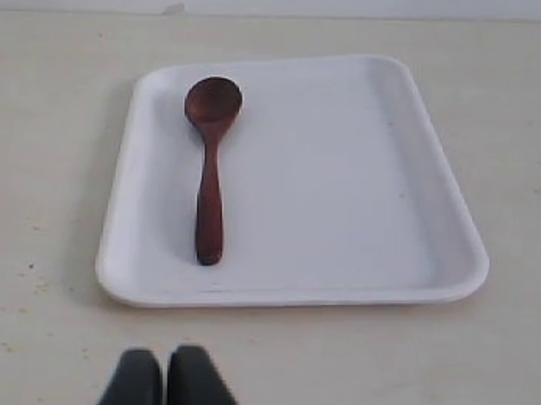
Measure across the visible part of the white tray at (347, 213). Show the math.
Actual size: about 19.6 cm
Edge pixels: (114, 185), (453, 178)
Apparent size = sqrt((453 - 114)^2 + (185 - 178)^2) = 339 px
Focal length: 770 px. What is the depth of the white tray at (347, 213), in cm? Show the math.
Distance = focal length * actual size / apparent size = 770 * 19.6 / 339 = 44.5 cm
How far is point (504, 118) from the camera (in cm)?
50.5
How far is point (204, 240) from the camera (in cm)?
41.5
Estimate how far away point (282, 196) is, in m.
0.456
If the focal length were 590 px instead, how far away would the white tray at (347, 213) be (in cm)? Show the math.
Distance = focal length * actual size / apparent size = 590 * 19.6 / 339 = 34.1 cm
